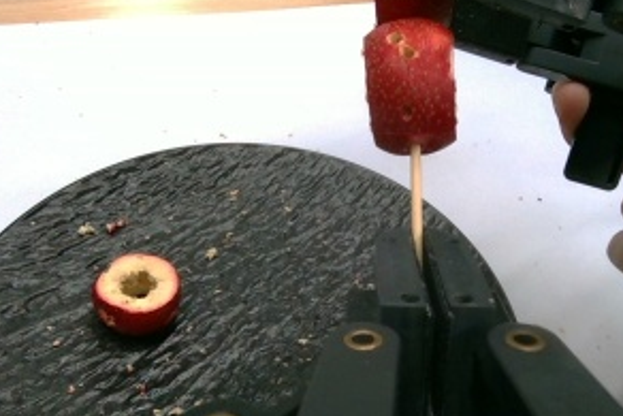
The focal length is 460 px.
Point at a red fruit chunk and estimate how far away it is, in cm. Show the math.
Pixel: (408, 45)
Edges: (406, 20), (416, 144)
Apparent size = sqrt((416 - 406)**2 + (144 - 20)**2) = 124 px
Real size ~ 2.5 cm
Distance from the camera = focal length * real size / apparent size = 460 * 2.5 / 124 = 9.3 cm
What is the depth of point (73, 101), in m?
0.270
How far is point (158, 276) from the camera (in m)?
0.171
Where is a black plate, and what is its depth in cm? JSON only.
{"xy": [43, 391], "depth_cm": 14.5}
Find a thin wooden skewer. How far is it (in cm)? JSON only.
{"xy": [417, 163], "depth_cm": 10.3}
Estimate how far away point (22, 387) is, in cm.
14.4
